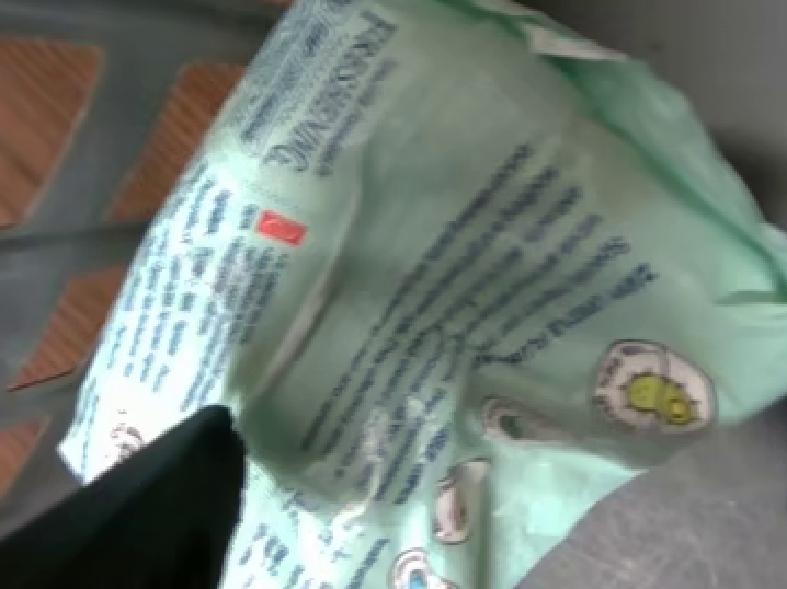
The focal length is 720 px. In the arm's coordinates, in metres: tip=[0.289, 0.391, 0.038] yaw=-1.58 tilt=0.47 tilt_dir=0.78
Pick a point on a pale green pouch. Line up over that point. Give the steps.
Pale green pouch: pixel (474, 283)
Where the gripper would land: (486, 448)
Error right in the image ≈ 0.003 m
Error up in the image ≈ 0.025 m
Image right, in the arm's axes = (cos(yaw), sin(yaw)) = (cos(-1.58), sin(-1.58)) = (-0.009, -1.000)
Image up, in the arm's axes = (-sin(yaw), cos(yaw)) = (1.000, -0.009)
Move = error right · image right + error up · image up = 0.003 · (-0.009, -1.000) + 0.025 · (1.000, -0.009) = (0.025, -0.003) m
New position = tip + move = (0.289, 0.391) + (0.025, -0.003) = (0.314, 0.388) m
Distance to move = √(0.025² + (-0.003)²) = 0.025 m
Lined up before moving (within 0.02 m)? 0.025 ≥ 0.02, so no
